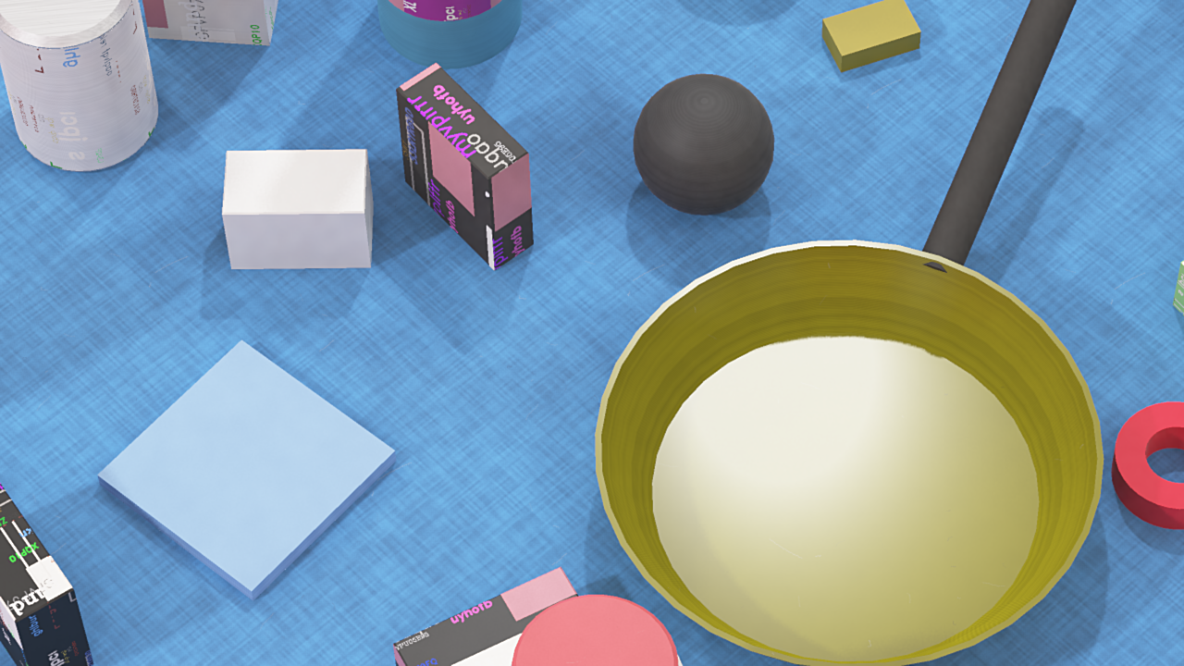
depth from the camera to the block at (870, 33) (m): 1.9
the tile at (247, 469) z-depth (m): 1.8
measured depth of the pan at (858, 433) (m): 1.8
